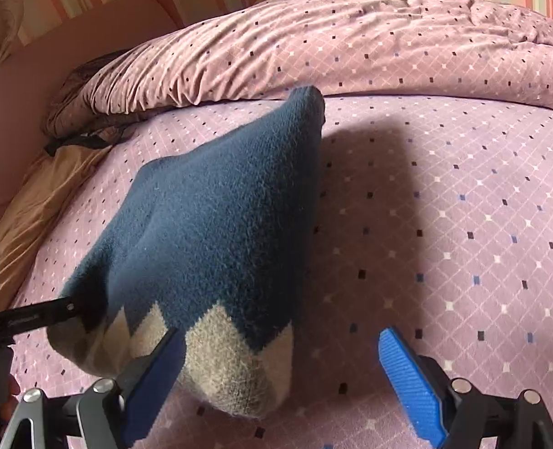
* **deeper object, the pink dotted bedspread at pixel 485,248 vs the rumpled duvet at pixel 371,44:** rumpled duvet
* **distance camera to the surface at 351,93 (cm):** 45.2
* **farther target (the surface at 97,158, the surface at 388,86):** surface at 97,158
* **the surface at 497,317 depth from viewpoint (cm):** 16.0
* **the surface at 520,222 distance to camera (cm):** 20.3
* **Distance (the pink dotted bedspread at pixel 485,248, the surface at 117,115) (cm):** 87.7
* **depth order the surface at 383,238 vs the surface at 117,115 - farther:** surface at 117,115
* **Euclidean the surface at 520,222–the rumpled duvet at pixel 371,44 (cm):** 36.2
